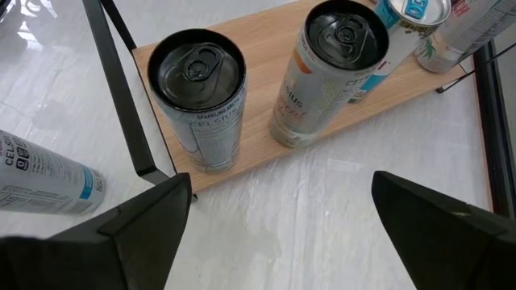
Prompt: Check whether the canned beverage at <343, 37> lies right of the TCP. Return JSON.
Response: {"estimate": true}

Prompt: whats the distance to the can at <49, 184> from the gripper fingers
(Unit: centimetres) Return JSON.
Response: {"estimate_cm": 21.1}

